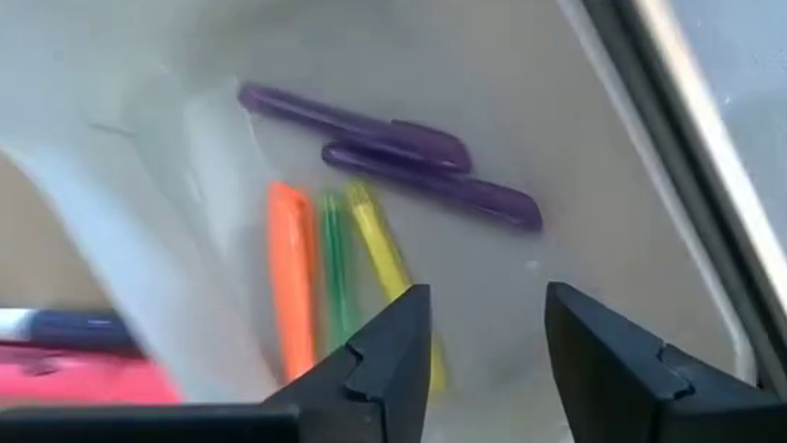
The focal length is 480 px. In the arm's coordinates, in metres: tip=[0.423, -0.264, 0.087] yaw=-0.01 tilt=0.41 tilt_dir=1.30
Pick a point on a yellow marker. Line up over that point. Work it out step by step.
Yellow marker: at (367, 211)
Where the gripper would land: (452, 273)
Gap right in the picture ≈ -0.033 m
Gap up in the picture ≈ 0.024 m
Picture right, in the arm's axes = (cos(yaw), sin(yaw)) = (cos(-0.01), sin(-0.01)) = (1.000, -0.010)
Picture up, in the arm's axes = (-sin(yaw), cos(yaw)) = (0.010, 1.000)
Move = gap right × picture right + gap up × picture up = -0.033 × (1.000, -0.010) + 0.024 × (0.010, 1.000) = (-0.033, 0.024) m
Goal = tip + move = (0.423, -0.264) + (-0.033, 0.024) = (0.390, -0.240) m
Length of the move = √((-0.033)² + 0.024²) = 0.041 m
Lined up to begin with (within 0.02 m)? 0.041 ≥ 0.02, so no
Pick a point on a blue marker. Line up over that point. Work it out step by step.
Blue marker: at (76, 330)
Where the gripper would land: (452, 273)
Gap right in the picture ≈ -0.135 m
Gap up in the picture ≈ -0.019 m
Picture right, in the arm's axes = (cos(yaw), sin(yaw)) = (cos(-0.01), sin(-0.01)) = (1.000, -0.010)
Picture up, in the arm's axes = (-sin(yaw), cos(yaw)) = (0.010, 1.000)
Move = gap right × picture right + gap up × picture up = -0.135 × (1.000, -0.010) + (-0.019) × (0.010, 1.000) = (-0.135, -0.018) m
Goal = tip + move = (0.423, -0.264) + (-0.135, -0.018) = (0.288, -0.282) m
Length of the move = √((-0.135)² + (-0.018)²) = 0.136 m
Lined up to begin with (within 0.02 m)? 0.136 ≥ 0.02, so no
